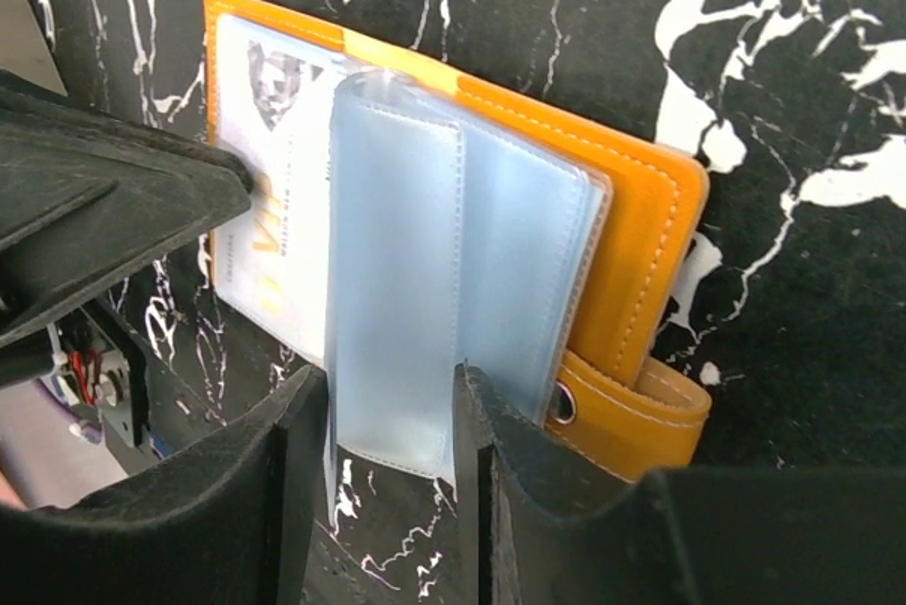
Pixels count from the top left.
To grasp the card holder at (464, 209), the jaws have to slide right.
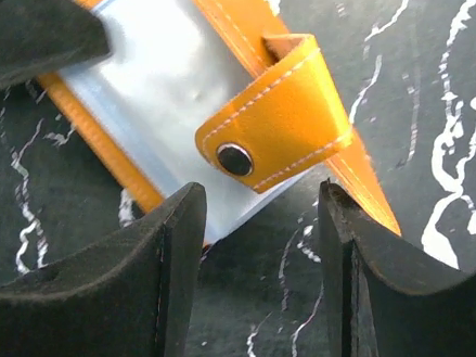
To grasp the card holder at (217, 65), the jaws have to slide left.
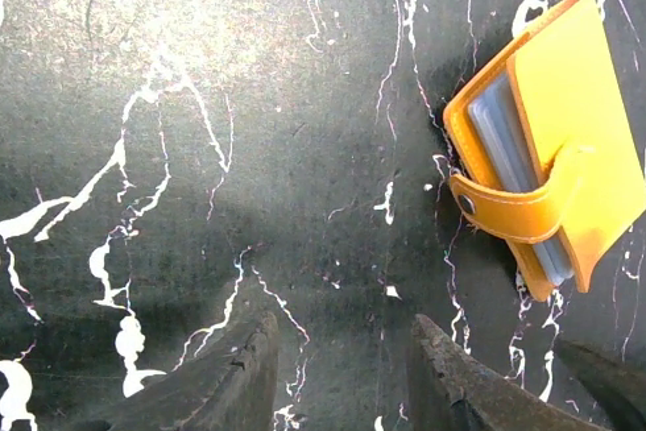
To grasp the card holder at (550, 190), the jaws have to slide right.
